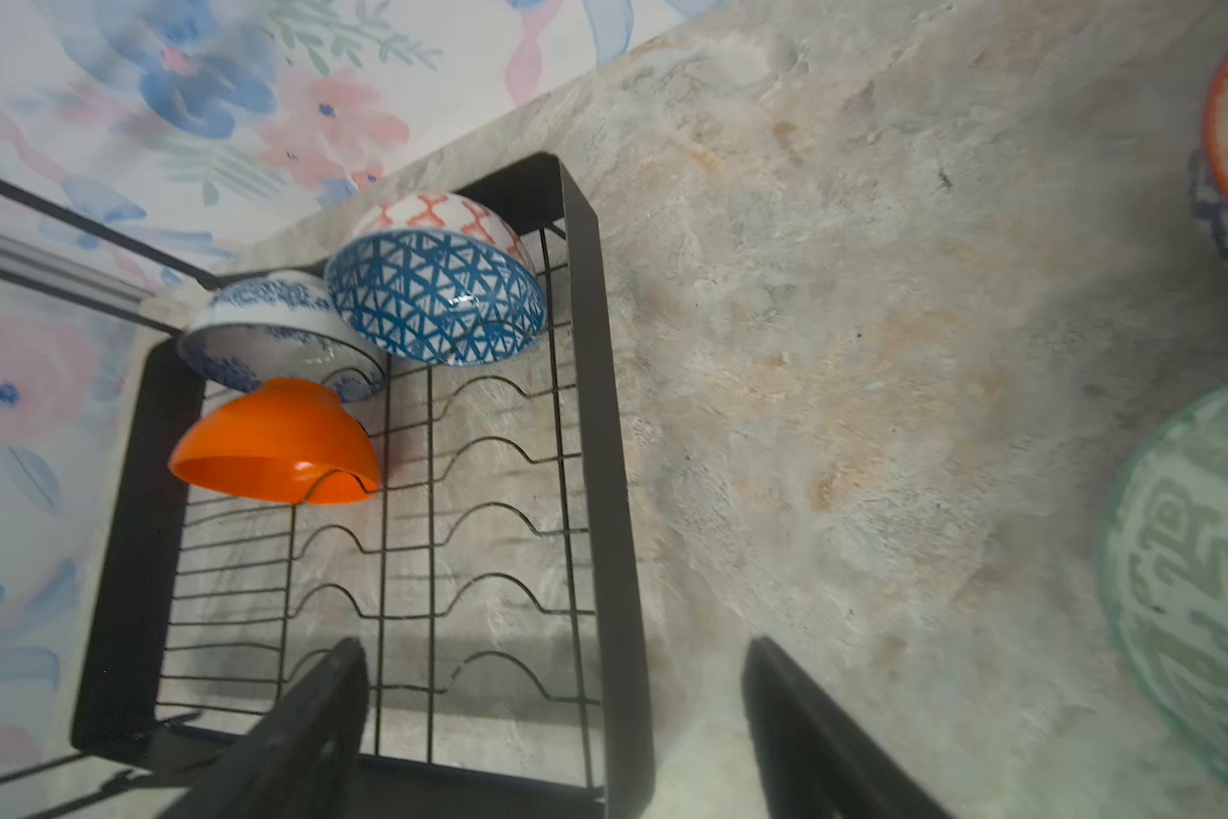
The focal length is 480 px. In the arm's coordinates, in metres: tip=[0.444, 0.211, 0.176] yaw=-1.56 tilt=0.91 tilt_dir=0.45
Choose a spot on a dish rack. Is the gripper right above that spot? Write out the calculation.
Dish rack: at (490, 548)
Where the gripper would land: (709, 609)
Gap right in the picture ≈ -0.126 m
Gap up in the picture ≈ 0.029 m
Picture right, in the arm's axes = (cos(yaw), sin(yaw)) = (cos(-1.56), sin(-1.56)) = (0.011, -1.000)
Picture up, in the arm's axes = (-sin(yaw), cos(yaw)) = (1.000, 0.011)
Move = gap right × picture right + gap up × picture up = -0.126 × (0.011, -1.000) + 0.029 × (1.000, 0.011) = (0.028, 0.126) m
New position = tip + move = (0.444, 0.211) + (0.028, 0.126) = (0.472, 0.337) m
Distance to move = √(0.028² + 0.126²) = 0.129 m
Lined up (within 0.02 m)? 0.129 ≥ 0.02, so no
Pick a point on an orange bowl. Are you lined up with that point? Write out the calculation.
Orange bowl: at (277, 447)
Where the gripper would land: (709, 609)
Gap right in the picture ≈ -0.200 m
Gap up in the picture ≈ 0.076 m
Picture right, in the arm's axes = (cos(yaw), sin(yaw)) = (cos(-1.56), sin(-1.56)) = (0.011, -1.000)
Picture up, in the arm's axes = (-sin(yaw), cos(yaw)) = (1.000, 0.011)
Move = gap right × picture right + gap up × picture up = -0.200 × (0.011, -1.000) + 0.076 × (1.000, 0.011) = (0.074, 0.201) m
New position = tip + move = (0.444, 0.211) + (0.074, 0.201) = (0.518, 0.412) m
Distance to move = √(0.074² + 0.201²) = 0.214 m
Lined up (within 0.02 m)? 0.214 ≥ 0.02, so no
